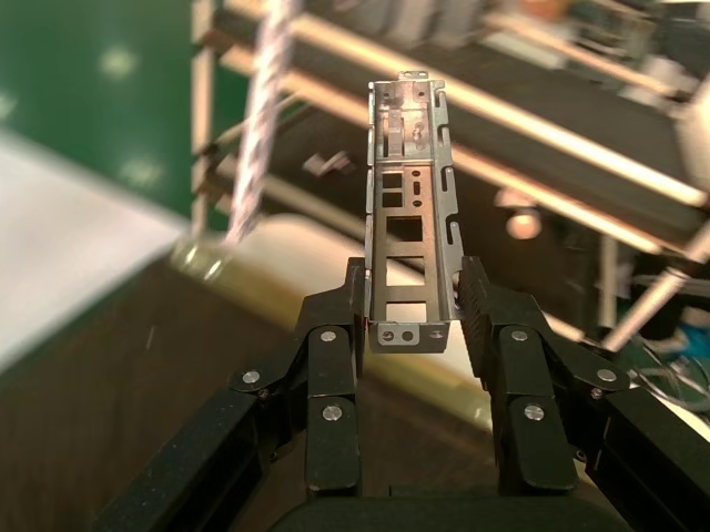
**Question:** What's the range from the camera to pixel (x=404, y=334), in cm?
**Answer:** ~15.1 cm

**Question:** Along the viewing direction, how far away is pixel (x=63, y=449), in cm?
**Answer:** ~31.7 cm

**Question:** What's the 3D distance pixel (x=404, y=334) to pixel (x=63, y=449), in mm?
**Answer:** ~278 mm

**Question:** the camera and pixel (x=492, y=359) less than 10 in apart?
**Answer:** yes

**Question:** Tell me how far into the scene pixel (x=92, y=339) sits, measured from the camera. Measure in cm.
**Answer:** ~37.2 cm

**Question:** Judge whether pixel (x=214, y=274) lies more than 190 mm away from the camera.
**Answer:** yes

